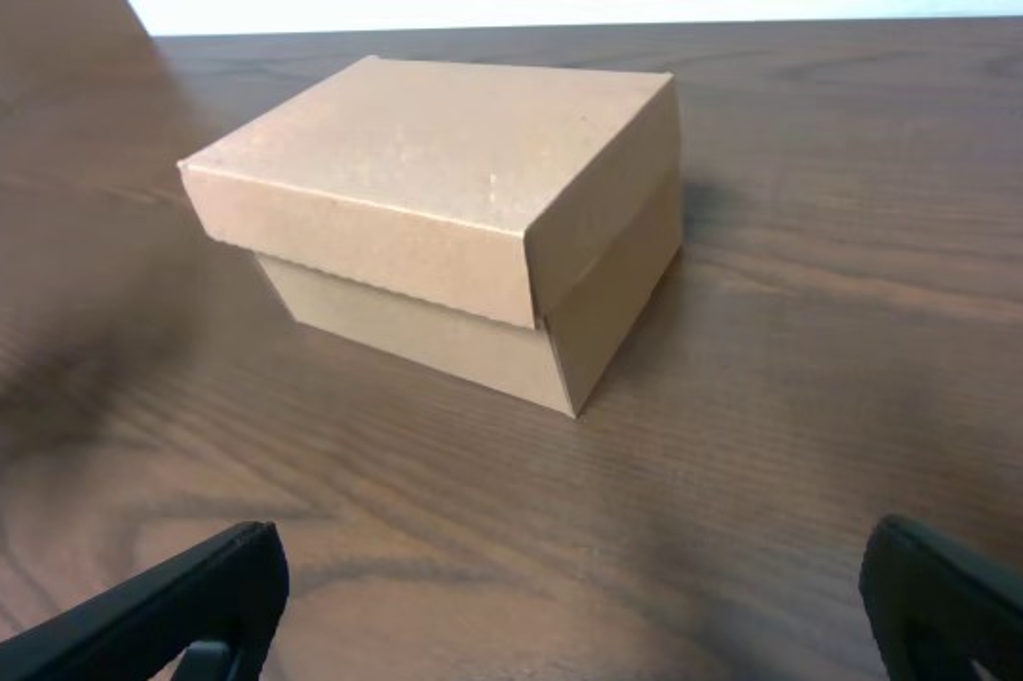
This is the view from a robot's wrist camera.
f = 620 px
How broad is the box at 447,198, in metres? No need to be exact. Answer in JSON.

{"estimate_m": 0.16}

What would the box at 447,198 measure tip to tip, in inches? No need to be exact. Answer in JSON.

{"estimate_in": 9}

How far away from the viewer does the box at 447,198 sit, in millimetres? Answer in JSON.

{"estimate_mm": 228}

